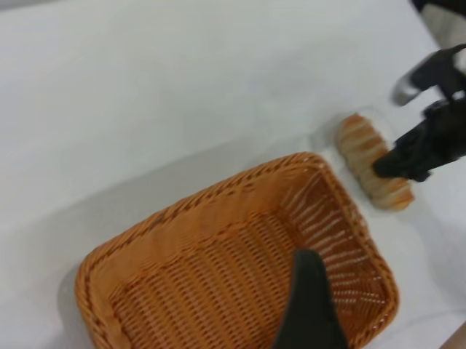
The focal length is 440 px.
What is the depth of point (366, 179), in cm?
60.8
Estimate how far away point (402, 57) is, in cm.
77.3
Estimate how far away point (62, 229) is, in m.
0.455
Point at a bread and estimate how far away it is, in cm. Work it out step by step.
Location: (361, 145)
Endpoints: (346, 118), (399, 209)
Apparent size = sqrt((399 - 346)^2 + (209 - 118)^2) = 105 px
Real size ≈ 14.6 cm
Depth = focal length * real size / apparent size = 440 * 14.6 / 105 = 61.2 cm
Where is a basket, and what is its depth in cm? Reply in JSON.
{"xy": [196, 276], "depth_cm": 47.9}
